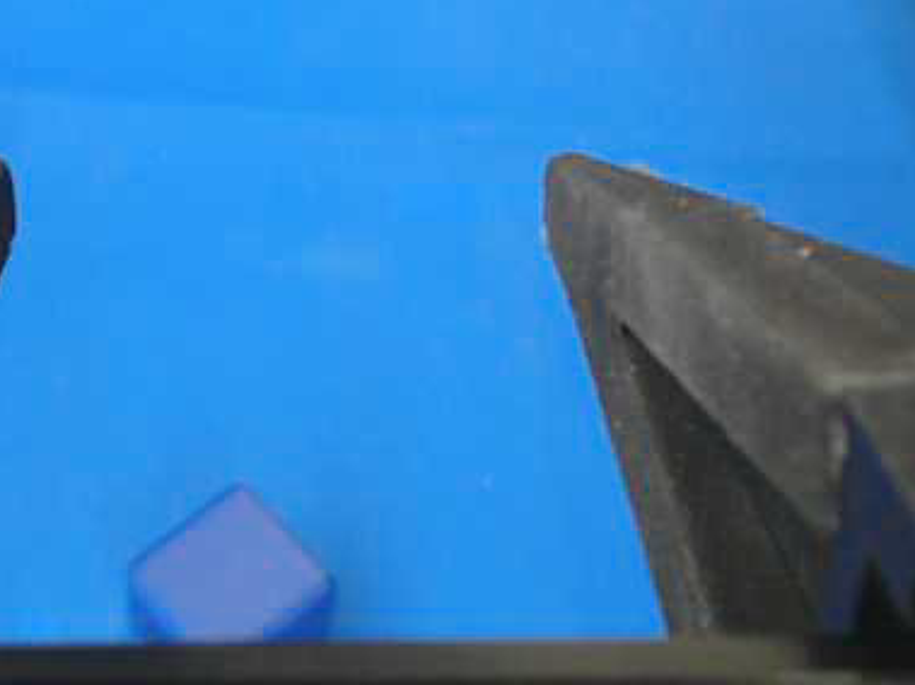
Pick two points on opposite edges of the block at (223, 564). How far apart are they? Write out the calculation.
Real size ≈ 4.8 cm
Edge pixels: (131, 564), (322, 564)
Apparent size = 322 − 131 = 191 px
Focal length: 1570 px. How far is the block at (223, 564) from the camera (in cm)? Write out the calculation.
Distance = focal length × real size / apparent size = 1570 × 4.8 / 191 = 39.5 cm
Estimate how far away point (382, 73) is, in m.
0.572
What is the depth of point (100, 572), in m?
0.438
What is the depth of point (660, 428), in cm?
12.8
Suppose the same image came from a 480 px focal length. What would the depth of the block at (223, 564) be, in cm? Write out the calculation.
Distance = focal length × real size / apparent size = 480 × 4.8 / 191 = 12.1 cm
